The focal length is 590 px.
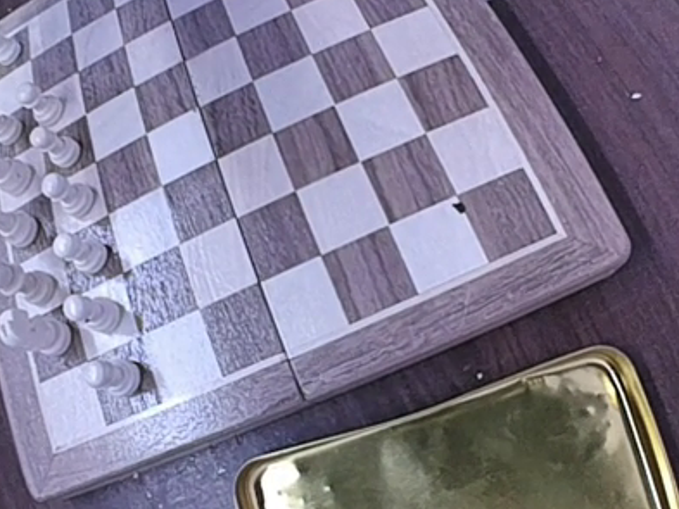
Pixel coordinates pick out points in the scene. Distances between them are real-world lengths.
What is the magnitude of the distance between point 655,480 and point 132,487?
0.775 ft

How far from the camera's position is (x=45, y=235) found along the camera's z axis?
0.26m

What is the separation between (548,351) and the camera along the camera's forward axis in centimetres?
23.7

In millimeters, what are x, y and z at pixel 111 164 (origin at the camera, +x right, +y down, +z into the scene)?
(-110, -44, 267)

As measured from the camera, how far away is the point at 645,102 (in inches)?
10.19

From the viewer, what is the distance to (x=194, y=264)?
0.24 metres

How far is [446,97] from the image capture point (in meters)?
0.24

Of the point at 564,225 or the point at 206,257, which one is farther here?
the point at 206,257

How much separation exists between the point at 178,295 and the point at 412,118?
0.407 feet

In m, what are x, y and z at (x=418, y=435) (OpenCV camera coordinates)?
(0.033, 0.075, 0.234)

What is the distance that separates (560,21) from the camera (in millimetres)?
278

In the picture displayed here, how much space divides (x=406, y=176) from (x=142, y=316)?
0.13 m

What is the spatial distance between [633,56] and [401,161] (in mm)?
144

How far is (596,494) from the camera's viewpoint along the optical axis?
0.21 m

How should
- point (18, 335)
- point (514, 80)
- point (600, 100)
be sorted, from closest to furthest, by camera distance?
point (18, 335) < point (514, 80) < point (600, 100)

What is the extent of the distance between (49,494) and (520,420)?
0.21 meters

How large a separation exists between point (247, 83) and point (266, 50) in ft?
0.06

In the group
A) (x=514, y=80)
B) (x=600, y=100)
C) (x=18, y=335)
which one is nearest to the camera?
(x=18, y=335)

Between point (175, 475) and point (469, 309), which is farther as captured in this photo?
point (175, 475)

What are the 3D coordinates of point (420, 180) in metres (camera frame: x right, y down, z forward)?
(0.033, -0.030, 0.236)

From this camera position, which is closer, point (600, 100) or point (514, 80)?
point (514, 80)

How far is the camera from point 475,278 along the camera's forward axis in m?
0.22

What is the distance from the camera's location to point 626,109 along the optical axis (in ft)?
0.85
